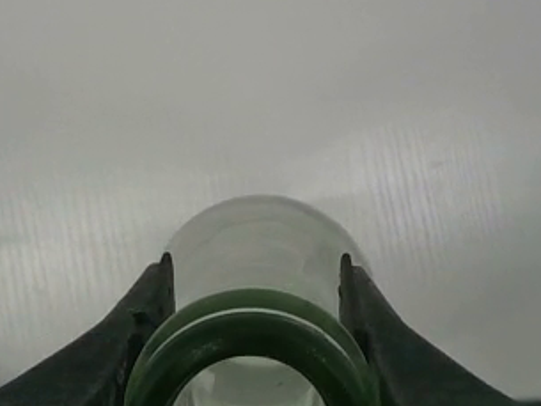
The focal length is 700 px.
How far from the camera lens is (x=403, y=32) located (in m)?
0.38

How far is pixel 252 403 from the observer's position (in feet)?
0.36

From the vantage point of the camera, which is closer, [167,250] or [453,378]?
[453,378]

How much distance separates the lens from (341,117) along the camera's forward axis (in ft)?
1.25

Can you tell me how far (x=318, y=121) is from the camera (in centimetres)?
38.0

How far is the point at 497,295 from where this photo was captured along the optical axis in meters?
0.38

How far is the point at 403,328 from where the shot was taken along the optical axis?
0.11 m

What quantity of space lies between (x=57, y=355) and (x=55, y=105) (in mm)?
306

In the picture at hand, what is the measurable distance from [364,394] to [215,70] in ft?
1.02

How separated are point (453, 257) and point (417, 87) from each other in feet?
0.31

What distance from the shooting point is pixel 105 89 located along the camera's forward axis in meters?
0.38

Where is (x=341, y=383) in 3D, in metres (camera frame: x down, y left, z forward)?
(0.024, -0.009, 0.093)

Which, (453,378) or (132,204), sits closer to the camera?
(453,378)

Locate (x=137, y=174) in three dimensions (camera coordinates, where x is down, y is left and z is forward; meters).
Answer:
(-0.016, 0.072, 0.379)

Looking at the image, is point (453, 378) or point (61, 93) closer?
point (453, 378)

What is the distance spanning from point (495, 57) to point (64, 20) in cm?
23.9

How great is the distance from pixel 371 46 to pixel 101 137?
0.511 feet

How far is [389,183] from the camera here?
378 millimetres

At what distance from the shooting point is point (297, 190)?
1.241 feet

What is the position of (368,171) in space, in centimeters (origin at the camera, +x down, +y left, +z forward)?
(-1.8, -5.3, 37.9)

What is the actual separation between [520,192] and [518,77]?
0.211 feet
